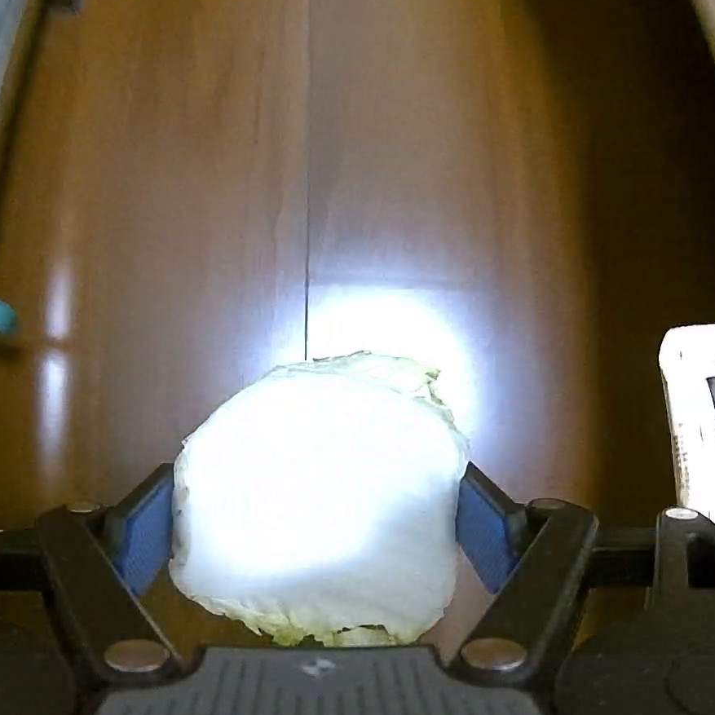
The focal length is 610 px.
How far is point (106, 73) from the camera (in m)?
0.433
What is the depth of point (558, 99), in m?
0.476
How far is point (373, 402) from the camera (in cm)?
14.2
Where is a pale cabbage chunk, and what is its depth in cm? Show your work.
Location: (318, 505)
Edges: (174, 487), (456, 508)
Size in the image = sqrt((456 - 174)**2 + (508 - 487)**2) = 283 px
Actual size ~ 6.5 cm
Distance from the camera = focal length * actual size / size in the image = 610 * 6.5 / 283 = 14.0 cm
